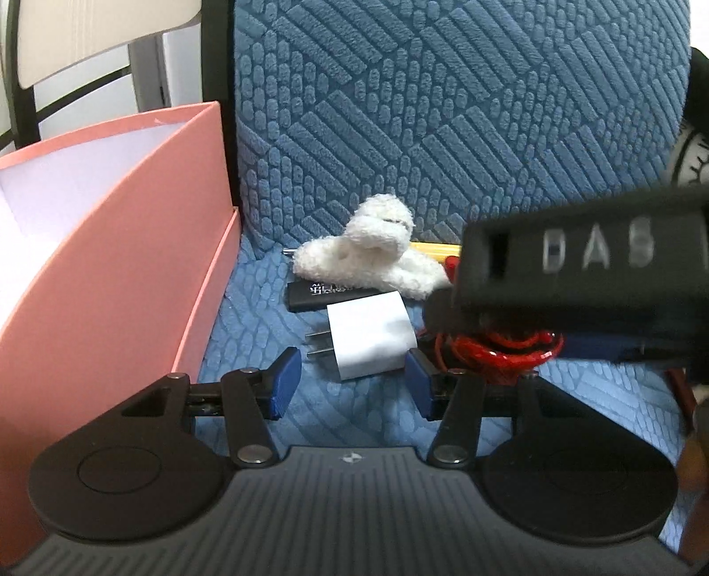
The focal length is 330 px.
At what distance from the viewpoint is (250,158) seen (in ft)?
0.687

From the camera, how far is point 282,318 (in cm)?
20.8

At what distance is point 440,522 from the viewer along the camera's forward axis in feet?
0.143

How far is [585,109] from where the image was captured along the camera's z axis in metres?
0.174

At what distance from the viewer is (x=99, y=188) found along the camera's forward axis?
0.217 metres

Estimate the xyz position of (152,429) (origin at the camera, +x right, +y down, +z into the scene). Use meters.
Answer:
(-0.046, 0.034, 0.062)

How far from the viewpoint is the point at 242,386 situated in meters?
0.091

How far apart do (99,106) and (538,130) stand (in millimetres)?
754

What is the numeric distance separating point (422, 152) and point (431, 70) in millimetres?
57

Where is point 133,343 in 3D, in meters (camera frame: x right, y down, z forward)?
(-0.088, 0.025, 0.112)

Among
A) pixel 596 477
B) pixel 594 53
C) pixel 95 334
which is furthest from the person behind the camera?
pixel 594 53

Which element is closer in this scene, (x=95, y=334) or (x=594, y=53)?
(x=95, y=334)

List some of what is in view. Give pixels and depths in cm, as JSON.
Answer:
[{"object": "white plug", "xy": [370, 335], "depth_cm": 17.1}, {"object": "pink box", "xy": [133, 248], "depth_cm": 11.3}, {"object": "blue seat", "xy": [443, 111], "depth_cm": 19.4}]

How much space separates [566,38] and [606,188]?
0.409 feet

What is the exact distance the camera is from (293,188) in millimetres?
231

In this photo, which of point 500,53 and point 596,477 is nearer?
point 596,477

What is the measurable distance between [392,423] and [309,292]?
10.1cm

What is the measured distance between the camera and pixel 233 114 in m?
0.197
